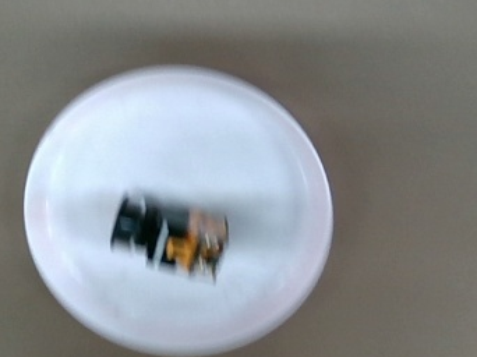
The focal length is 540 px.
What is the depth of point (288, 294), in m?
0.352
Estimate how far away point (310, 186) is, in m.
0.328
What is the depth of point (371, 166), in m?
0.334
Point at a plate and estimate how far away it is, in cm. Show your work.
Pixel: (191, 138)
Edges: (24, 211), (331, 211)
Size in pixels = 331 - 24 = 307 px
Real size ≈ 18.7 cm
Depth = focal length * real size / size in pixels = 540 * 18.7 / 307 = 32.9 cm
